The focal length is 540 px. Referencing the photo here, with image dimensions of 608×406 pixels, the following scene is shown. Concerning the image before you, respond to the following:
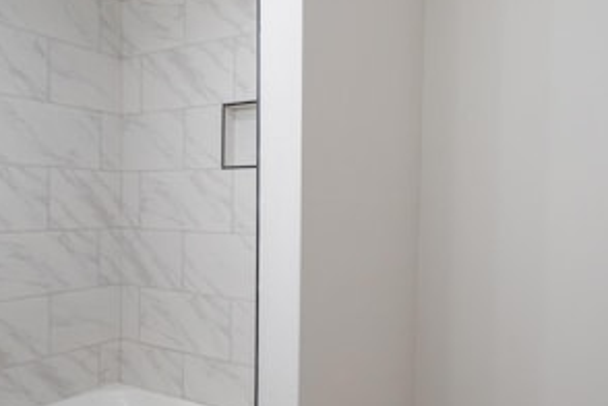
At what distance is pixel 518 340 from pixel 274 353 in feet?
3.26

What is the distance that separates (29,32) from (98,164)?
59 cm

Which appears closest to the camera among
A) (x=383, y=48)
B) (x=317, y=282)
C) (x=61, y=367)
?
(x=317, y=282)

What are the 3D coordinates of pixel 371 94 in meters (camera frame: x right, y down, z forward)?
(0.19, -0.32, 1.65)

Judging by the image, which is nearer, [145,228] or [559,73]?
[559,73]

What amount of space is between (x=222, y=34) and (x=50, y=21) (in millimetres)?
714

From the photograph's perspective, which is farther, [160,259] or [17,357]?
[160,259]

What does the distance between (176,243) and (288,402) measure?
1343 mm

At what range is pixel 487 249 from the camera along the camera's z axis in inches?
76.9

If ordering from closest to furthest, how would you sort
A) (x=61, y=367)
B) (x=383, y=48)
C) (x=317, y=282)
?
(x=317, y=282) < (x=383, y=48) < (x=61, y=367)

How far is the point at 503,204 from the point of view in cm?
193

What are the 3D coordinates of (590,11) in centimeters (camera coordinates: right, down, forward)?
(88, -59, 182)

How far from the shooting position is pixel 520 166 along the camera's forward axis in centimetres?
191

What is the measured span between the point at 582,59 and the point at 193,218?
5.30ft

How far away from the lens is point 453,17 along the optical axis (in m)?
2.02

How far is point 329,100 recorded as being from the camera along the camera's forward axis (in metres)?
1.42

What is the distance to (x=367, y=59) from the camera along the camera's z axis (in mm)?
1622

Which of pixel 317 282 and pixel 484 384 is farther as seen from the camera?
pixel 484 384

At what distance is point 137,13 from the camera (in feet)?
8.03

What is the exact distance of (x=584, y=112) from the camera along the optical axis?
1824mm

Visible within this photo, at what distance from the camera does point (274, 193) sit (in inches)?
51.9

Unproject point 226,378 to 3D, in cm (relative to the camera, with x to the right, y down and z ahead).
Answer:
(-36, 80, 241)

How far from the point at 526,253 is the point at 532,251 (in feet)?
0.07
